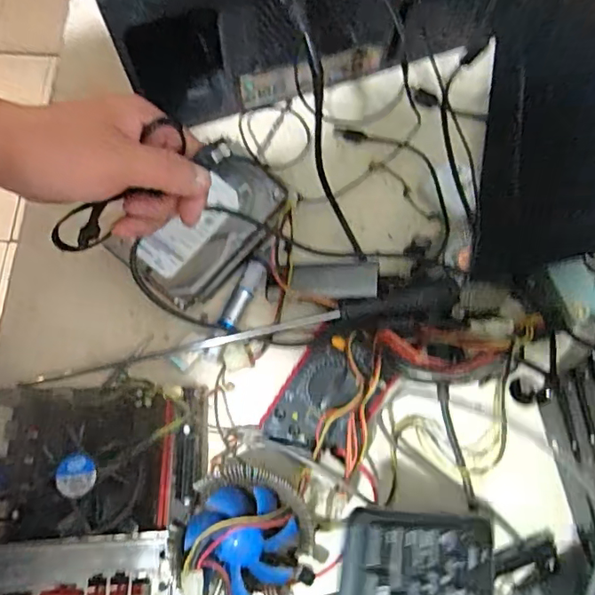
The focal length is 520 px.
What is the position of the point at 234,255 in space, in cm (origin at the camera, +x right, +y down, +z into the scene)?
(-5.9, -4.0, 48.8)

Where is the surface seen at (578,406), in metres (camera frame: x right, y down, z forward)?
(0.220, 0.085, 0.404)

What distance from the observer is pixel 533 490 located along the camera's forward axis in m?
0.448

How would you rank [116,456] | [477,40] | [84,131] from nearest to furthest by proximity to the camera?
[84,131] → [116,456] → [477,40]

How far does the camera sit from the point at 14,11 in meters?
1.629

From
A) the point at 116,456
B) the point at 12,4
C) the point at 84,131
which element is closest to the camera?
the point at 84,131

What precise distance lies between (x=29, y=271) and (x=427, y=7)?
1.540ft

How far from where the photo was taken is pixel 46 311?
0.503 meters

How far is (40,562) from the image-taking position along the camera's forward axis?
0.398 meters

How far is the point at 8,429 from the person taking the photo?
45.2cm

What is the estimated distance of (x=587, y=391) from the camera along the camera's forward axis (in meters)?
0.391

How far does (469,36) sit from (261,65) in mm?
226

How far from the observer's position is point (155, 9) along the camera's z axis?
1.306ft

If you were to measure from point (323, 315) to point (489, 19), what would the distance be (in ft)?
1.172

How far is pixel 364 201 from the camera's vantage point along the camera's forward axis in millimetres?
527

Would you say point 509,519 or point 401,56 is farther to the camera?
point 401,56

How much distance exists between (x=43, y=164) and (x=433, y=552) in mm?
349

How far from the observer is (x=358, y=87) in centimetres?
57.9

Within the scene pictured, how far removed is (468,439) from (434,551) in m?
0.125

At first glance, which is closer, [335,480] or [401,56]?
[335,480]

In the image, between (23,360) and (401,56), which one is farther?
(401,56)

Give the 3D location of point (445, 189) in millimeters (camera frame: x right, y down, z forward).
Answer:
(145, -105, 507)

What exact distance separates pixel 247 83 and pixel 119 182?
0.953ft
